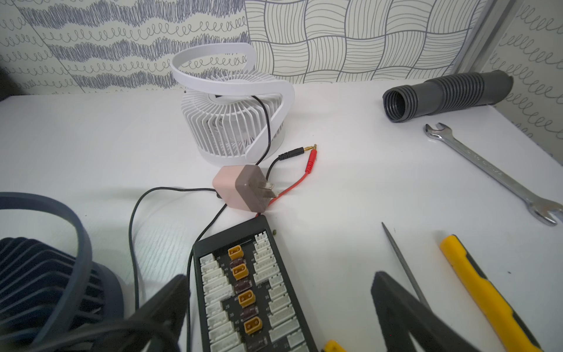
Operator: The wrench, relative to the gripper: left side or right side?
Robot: right
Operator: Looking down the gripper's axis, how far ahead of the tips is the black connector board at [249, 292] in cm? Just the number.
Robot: 3.2
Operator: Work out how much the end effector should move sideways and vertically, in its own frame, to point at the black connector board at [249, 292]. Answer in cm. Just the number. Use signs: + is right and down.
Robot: (-2.3, 5.3)
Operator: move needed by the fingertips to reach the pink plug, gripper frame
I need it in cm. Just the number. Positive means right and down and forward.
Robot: (-3.5, -0.1, 8.6)
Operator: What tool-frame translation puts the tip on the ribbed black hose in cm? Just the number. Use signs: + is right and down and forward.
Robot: (22.8, -5.6, 22.9)
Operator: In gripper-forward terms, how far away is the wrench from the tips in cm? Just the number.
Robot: 14.1
